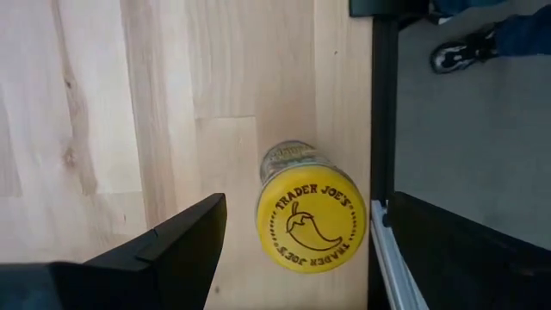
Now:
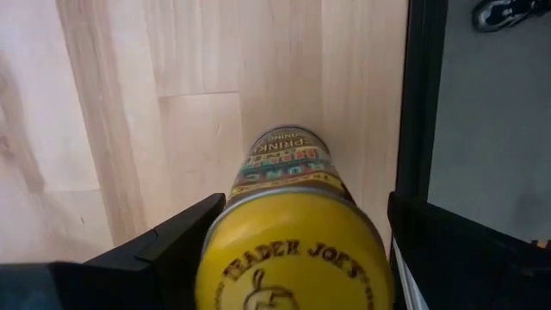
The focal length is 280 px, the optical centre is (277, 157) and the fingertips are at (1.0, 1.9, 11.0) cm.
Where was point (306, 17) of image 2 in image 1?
[303, 65]
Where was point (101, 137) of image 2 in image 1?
[147, 150]
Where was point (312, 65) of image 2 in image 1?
[308, 98]
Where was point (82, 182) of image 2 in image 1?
[128, 186]
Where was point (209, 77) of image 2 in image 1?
[234, 105]
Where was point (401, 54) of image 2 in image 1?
[369, 90]
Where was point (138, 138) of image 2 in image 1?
[177, 149]
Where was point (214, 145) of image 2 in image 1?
[236, 155]
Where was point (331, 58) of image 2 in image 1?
[322, 92]
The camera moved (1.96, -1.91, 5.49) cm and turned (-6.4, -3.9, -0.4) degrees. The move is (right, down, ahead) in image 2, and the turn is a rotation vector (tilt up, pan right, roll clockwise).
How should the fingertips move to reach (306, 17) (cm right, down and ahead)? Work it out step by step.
Match in image 1: (303, 65)
Lens distortion: small
Corrected for the turn = (303, 65) rotated by (6.4, 3.9, 0.4) degrees = (325, 28)
Parallax in x = 325 - 306 = 19 px
Pixels from centre = 325 - 277 = 48 px
Depth = (focal length * move right - pixels from centre * move ahead) / parallax = (280 * 1.96 - 48 * 5.49) / 19 = (548.8 - 263.52) / 19 = 285.28 / 19 = 15.0 cm
Right of the camera = (x - centre x) * depth / focal length = (306 - 277) * 15.0 / 280 = 1.6 cm
Down from the camera = (y - centre y) * depth / focal length = (17 - 157) * 15.0 / 280 = -7.5 cm
From the fingertips = (right, down, depth) - fingertips = (1.6, -7.5, 15.0) - (1.0, 1.9, 11.0) = (0.6, -9.4, 4.0) cm
Between the fingers? no
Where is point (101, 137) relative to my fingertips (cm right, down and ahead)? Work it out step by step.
Match in image 1: (147, 150)
Lens distortion: small
Corrected for the turn = (147, 150) rotated by (6.4, 3.9, 0.4) degrees = (169, 118)
Parallax in x = 169 - 101 = 68 px
Pixels from centre = 169 - 277 = -108 px
Depth = (focal length * move right - pixels from centre * move ahead) / parallax = (280 * 1.96 - (-108) * 5.49) / 68 = (548.8 - (-592.92)) / 68 = 1141.72 / 68 = 16.8 cm
Right of the camera = (x - centre x) * depth / focal length = (101 - 277) * 16.8 / 280 = -10.6 cm
Down from the camera = (y - centre y) * depth / focal length = (137 - 157) * 16.8 / 280 = -1.2 cm
From the fingertips = (right, down, depth) - fingertips = (-10.6, -1.2, 16.8) - (1.0, 1.9, 11.0) = (-11.6, -3.1, 5.8) cm
Between the fingers? no
